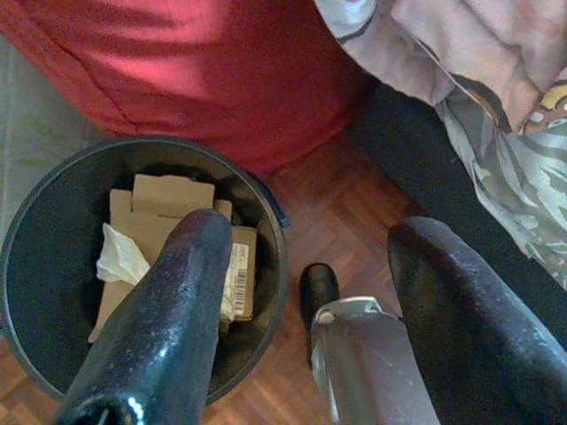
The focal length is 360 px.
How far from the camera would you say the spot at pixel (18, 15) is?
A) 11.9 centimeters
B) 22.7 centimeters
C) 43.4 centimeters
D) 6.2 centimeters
B
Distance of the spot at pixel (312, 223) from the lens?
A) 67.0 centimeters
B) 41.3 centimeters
A
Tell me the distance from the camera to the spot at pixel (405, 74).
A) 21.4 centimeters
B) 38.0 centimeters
B
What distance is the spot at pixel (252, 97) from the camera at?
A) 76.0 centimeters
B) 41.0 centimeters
B
